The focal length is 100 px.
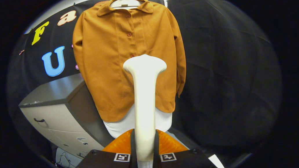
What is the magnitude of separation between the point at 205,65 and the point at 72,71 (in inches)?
45.49

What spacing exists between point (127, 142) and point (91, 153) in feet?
0.160

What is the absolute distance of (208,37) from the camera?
0.522 meters

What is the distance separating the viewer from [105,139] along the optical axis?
1.267 ft

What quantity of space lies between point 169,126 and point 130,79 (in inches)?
14.28

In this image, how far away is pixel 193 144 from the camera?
72.8cm

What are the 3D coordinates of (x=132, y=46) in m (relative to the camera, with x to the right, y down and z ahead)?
(-0.061, -0.158, 0.315)

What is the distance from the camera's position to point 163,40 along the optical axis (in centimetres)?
33.8

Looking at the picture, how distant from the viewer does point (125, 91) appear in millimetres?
352

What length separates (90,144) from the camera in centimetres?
29.4

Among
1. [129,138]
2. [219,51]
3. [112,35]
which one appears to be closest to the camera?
[129,138]

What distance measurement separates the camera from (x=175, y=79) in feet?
1.312

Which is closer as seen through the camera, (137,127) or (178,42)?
(137,127)

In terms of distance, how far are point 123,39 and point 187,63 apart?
26.21 inches

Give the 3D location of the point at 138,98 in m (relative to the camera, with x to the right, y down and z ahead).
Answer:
(-0.016, 0.023, 0.131)

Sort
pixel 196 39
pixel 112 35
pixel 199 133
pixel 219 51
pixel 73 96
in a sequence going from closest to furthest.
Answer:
pixel 73 96
pixel 112 35
pixel 219 51
pixel 196 39
pixel 199 133

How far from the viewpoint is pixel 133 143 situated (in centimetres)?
8.6

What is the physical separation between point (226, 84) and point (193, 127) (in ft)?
1.931

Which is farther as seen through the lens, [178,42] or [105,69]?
[178,42]

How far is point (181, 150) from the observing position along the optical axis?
2.81 inches

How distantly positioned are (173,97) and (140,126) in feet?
1.055

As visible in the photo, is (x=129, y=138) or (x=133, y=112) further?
(x=133, y=112)

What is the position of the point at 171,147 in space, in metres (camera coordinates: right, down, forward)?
(0.025, 0.078, 0.078)
